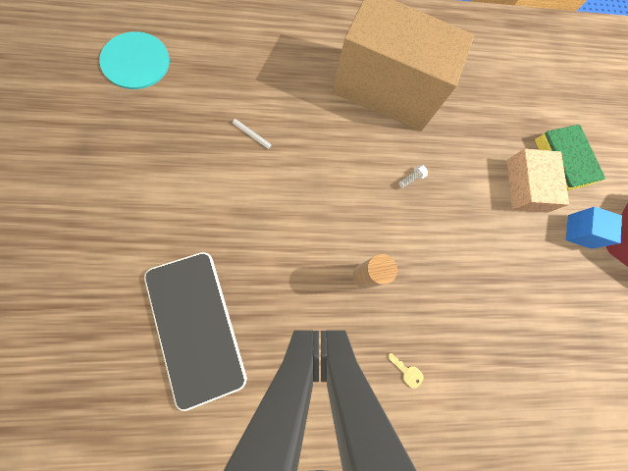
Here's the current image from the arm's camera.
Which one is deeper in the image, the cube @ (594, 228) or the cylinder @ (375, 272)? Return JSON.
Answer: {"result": "cube"}
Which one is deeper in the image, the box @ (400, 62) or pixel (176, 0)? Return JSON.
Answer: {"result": "pixel (176, 0)"}
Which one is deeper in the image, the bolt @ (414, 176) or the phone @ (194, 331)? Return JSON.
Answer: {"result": "bolt"}
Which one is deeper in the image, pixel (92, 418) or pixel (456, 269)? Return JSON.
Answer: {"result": "pixel (456, 269)"}
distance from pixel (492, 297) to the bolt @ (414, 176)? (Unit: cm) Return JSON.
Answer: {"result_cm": 18.5}
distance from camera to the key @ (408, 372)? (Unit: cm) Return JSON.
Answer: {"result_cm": 37.2}
